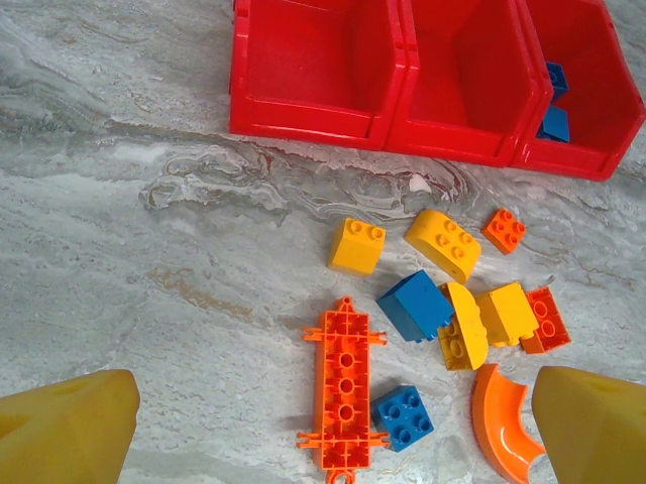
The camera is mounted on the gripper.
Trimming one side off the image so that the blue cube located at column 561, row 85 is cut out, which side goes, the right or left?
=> Right
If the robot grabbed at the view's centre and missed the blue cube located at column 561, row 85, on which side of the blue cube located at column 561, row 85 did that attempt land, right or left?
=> Left
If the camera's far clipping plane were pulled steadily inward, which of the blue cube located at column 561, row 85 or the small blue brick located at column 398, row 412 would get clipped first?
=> The blue cube
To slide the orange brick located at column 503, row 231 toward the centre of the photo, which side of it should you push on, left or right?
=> Right
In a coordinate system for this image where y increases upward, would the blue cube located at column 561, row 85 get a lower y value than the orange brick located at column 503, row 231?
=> No
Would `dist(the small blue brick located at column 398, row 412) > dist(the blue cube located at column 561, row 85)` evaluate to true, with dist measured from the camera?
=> No
